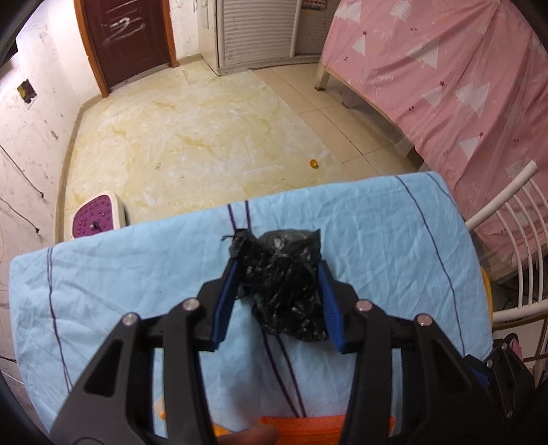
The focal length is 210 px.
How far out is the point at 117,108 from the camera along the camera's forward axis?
1.32m

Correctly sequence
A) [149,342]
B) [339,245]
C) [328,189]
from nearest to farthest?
[149,342]
[339,245]
[328,189]

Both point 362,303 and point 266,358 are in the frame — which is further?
point 266,358

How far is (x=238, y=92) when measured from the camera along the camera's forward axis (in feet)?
4.73

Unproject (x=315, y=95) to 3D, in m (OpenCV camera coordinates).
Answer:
(0.315, -0.995, 1.515)

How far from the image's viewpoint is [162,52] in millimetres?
1441

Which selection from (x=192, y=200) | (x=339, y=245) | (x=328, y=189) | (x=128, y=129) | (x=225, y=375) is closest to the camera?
(x=225, y=375)

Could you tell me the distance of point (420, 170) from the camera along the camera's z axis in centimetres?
105.3

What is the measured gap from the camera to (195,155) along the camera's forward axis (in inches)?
44.51

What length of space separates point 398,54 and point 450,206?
1259mm

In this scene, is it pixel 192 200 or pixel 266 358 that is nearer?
pixel 266 358

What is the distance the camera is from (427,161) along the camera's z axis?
3.205 ft

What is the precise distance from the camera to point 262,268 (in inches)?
4.41

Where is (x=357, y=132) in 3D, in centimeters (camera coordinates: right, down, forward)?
(56.9, -59.5, 135.0)

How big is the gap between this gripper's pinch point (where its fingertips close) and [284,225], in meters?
0.04

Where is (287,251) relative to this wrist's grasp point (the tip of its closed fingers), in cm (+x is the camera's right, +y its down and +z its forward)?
(0.6, -1.6, -1.8)

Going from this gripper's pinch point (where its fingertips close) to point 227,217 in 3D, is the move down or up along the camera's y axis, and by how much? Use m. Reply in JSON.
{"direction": "up", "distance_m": 0.034}

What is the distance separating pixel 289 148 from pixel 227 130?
407mm

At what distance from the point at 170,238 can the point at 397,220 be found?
0.617ft

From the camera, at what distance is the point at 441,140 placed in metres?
0.86

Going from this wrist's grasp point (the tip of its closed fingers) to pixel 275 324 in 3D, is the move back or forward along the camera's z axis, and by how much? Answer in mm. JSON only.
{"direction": "back", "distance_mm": 24}

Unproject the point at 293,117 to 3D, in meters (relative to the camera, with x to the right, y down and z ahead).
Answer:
(0.109, -0.686, 1.349)

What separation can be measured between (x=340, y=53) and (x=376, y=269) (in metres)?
1.62

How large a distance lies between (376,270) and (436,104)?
4.073 feet

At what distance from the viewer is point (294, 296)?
10.8cm

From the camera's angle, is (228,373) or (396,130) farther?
(396,130)

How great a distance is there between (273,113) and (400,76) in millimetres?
900
